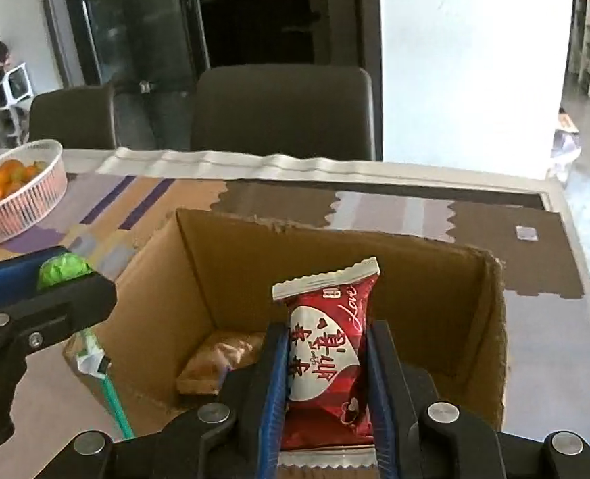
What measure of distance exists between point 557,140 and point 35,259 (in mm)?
2000

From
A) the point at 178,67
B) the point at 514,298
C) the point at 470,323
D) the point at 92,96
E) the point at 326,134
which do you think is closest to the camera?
the point at 470,323

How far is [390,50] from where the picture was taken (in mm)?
1195

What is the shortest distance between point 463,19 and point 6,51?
2195mm

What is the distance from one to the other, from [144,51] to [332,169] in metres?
1.474

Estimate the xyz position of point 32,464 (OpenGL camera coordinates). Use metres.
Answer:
(-0.251, -0.213, -0.293)

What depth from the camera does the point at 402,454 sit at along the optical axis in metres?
0.066

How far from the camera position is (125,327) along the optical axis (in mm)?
263

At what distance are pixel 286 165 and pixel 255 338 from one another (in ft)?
1.192

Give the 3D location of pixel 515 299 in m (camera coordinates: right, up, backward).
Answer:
(0.227, -0.065, -0.386)

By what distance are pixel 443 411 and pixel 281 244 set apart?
220 mm

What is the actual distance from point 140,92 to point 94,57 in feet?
1.035

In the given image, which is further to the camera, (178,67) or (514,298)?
(178,67)

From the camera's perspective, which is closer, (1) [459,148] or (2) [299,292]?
(2) [299,292]

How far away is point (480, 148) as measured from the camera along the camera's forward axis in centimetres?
130.3

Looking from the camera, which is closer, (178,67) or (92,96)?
(92,96)

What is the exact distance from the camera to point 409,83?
124.6 cm

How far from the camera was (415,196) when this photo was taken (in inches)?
21.74

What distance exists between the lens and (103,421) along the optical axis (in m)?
0.332

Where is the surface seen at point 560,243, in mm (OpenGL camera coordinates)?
(326, -8, -440)

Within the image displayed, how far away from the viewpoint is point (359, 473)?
0.150 metres

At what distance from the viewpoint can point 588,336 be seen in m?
0.330

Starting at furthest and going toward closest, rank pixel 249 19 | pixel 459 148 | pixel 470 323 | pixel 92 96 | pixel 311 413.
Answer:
pixel 249 19 > pixel 459 148 > pixel 92 96 > pixel 470 323 > pixel 311 413
